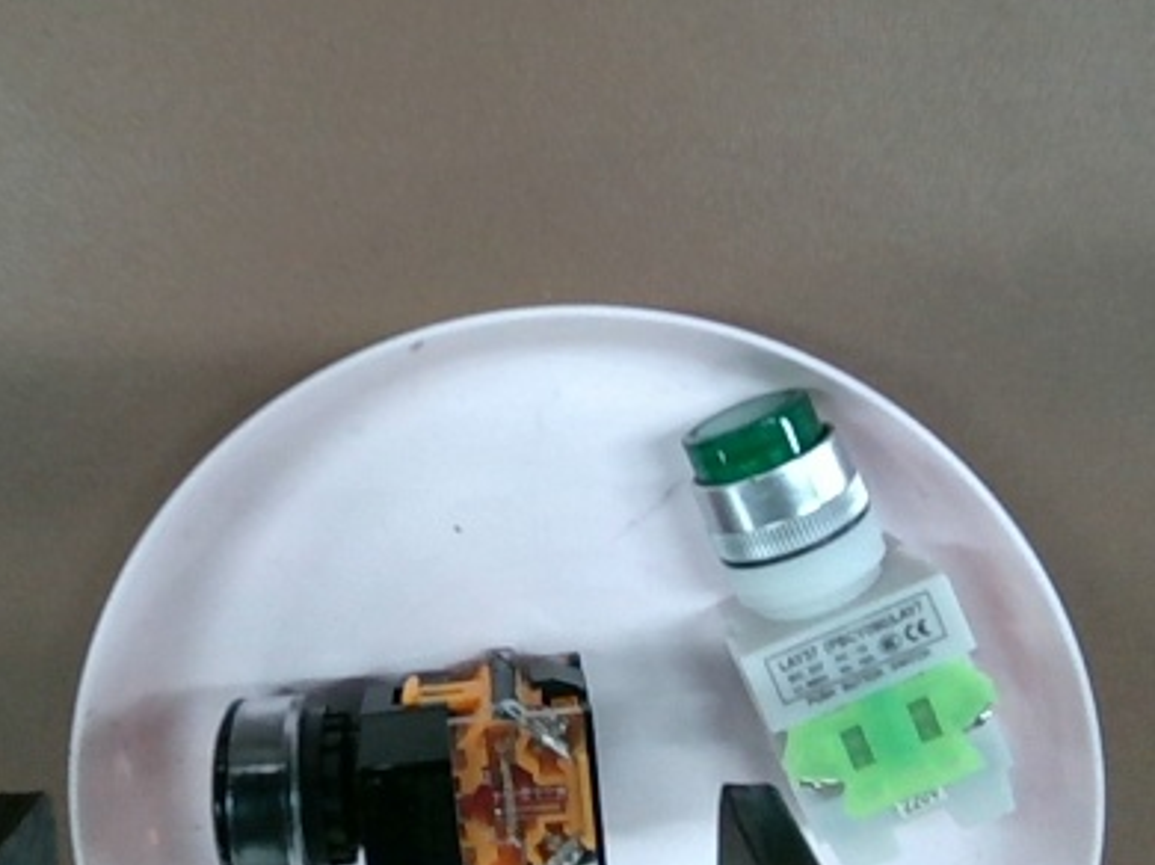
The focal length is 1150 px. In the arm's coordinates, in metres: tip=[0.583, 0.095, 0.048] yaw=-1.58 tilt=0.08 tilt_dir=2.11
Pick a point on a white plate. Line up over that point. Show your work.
White plate: pixel (466, 490)
Where the gripper would land: (420, 713)
Offset right in the image ≈ 0.008 m
Offset up in the image ≈ 0.034 m
Image right, in the arm's axes = (cos(yaw), sin(yaw)) = (cos(-1.58), sin(-1.58)) = (-0.009, -1.000)
Image up, in the arm's axes = (-sin(yaw), cos(yaw)) = (1.000, -0.009)
Move = offset right · image right + offset up · image up = 0.008 · (-0.009, -1.000) + 0.034 · (1.000, -0.009) = (0.034, -0.008) m
Target = tip + move = (0.583, 0.095) + (0.034, -0.008) = (0.617, 0.087) m
Distance to move = √(0.034² + (-0.008)²) = 0.035 m
Lined up before the move (within 0.02 m)? 0.035 ≥ 0.02, so no
